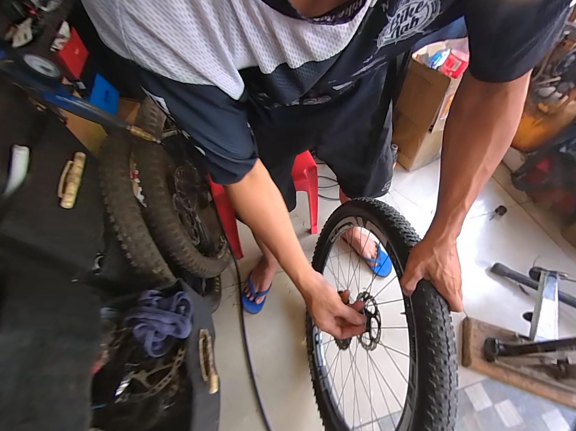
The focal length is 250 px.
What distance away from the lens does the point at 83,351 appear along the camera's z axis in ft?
1.384

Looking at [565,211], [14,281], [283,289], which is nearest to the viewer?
[14,281]

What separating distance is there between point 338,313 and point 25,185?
579mm

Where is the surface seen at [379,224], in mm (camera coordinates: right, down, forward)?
(211, 21, 585)

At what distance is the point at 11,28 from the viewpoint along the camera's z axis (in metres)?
0.586

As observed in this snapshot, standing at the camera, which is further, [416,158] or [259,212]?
[416,158]

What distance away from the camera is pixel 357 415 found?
632mm

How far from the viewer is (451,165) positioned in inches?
15.46

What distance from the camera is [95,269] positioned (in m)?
0.541

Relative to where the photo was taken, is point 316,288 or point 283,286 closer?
point 316,288

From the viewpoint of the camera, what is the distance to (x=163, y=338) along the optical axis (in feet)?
1.634

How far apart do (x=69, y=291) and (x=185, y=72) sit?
451mm

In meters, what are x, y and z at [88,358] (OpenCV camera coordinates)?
(-0.338, 0.244, 0.432)

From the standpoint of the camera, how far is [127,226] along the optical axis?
0.579 metres

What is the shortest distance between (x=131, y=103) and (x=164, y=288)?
0.903 m

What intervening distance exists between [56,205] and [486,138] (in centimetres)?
70.7

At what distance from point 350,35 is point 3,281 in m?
0.518

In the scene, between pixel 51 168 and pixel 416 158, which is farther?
pixel 416 158

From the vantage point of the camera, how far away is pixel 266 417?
863 mm

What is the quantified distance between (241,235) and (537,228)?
1.399 metres

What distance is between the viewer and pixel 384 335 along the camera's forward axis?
65.2 centimetres

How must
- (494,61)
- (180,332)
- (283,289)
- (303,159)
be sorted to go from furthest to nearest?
(283,289) → (303,159) → (180,332) → (494,61)

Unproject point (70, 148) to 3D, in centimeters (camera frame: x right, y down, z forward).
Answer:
(-46.0, -14.3, 53.7)
